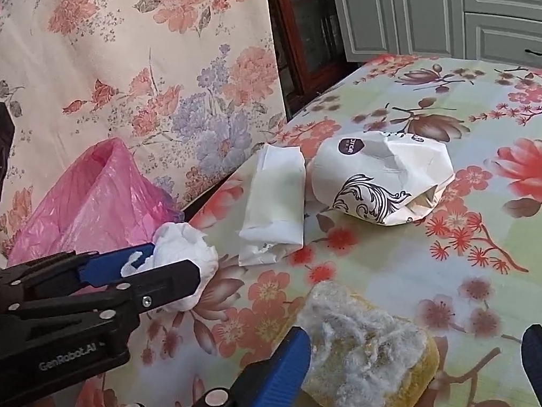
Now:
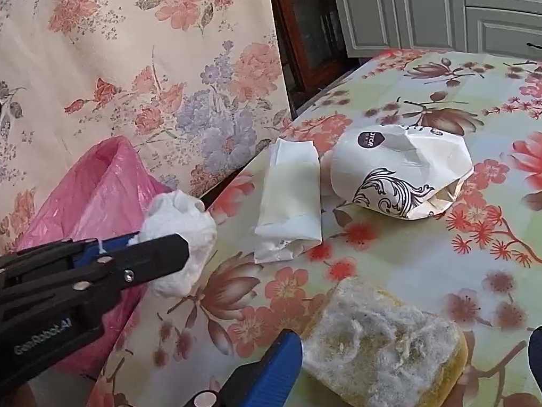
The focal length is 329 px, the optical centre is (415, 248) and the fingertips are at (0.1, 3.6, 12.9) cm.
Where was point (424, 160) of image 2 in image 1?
[402, 166]
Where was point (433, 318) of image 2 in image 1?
[403, 322]
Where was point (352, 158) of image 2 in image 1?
[333, 164]
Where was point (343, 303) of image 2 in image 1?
[316, 306]
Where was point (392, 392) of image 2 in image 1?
[359, 395]
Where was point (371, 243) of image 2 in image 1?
[351, 248]
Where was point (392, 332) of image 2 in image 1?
[362, 335]
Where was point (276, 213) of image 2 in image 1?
[260, 217]
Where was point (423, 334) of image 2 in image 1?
[391, 338]
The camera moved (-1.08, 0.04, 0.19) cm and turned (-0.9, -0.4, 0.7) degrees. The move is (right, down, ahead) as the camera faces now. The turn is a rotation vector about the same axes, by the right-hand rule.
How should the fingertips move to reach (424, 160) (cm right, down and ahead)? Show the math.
Same point in image 1: (402, 166)
Lens distortion: small
Corrected for the turn = (402, 166) rotated by (0.9, 0.4, -0.7) degrees = (403, 161)
Shift in x = 403 − 424 = -21 px
Pixels from centre = 403 − 415 = -12 px
Depth = (focal length × move right − pixels from centre × move ahead) / shift = (329 × (-1.08) − (-12) × 0.19) / (-21) = (-355.32 − (-2.28)) / (-21) = -353.04 / (-21) = 16.8 cm
Right of the camera = (x − centre x) × depth / focal length = (424 − 415) × 16.8 / 329 = 0.5 cm
Down from the camera = (y − centre y) × depth / focal length = (160 − 248) × 16.8 / 329 = -4.5 cm
From the fingertips = (right, down, depth) − fingertips = (0.5, -4.5, 16.8) − (0.1, 3.6, 12.9) = (0.4, -8.1, 3.9) cm
Would closing now pinch that exact spot? no
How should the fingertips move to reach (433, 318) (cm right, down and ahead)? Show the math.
Same point in image 1: (403, 322)
Lens distortion: small
Corrected for the turn = (403, 322) rotated by (0.9, 0.4, -0.7) degrees = (406, 317)
Shift in x = 406 − 433 = -27 px
Pixels from centre = 406 − 415 = -9 px
Depth = (focal length × move right − pixels from centre × move ahead) / shift = (329 × (-1.08) − (-9) × 0.19) / (-27) = (-355.32 − (-1.71)) / (-27) = -353.61 / (-27) = 13.1 cm
Right of the camera = (x − centre x) × depth / focal length = (433 − 415) × 13.1 / 329 = 0.7 cm
Down from the camera = (y − centre y) × depth / focal length = (318 − 248) × 13.1 / 329 = 2.8 cm
From the fingertips = (right, down, depth) − fingertips = (0.7, 2.8, 13.1) − (0.1, 3.6, 12.9) = (0.6, -0.8, 0.2) cm
Would closing now pinch that exact spot? yes
